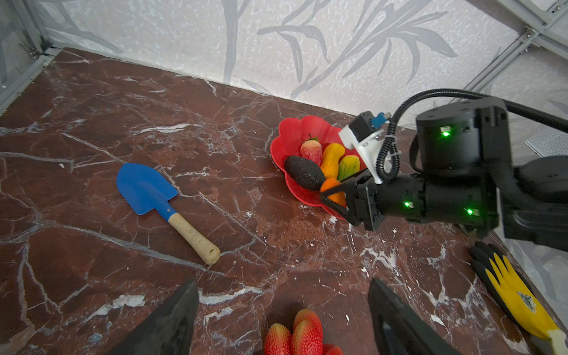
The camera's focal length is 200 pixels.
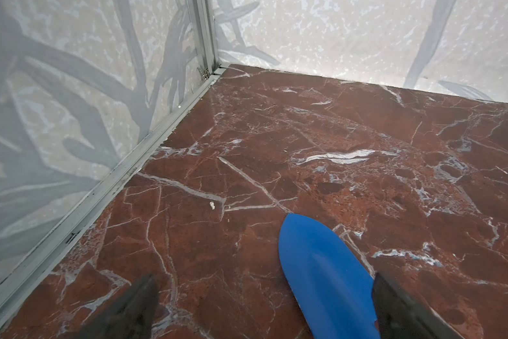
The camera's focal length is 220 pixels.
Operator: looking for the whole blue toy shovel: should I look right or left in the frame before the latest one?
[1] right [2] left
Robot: [2]
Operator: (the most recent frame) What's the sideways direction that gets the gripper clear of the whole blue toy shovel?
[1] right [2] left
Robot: [2]
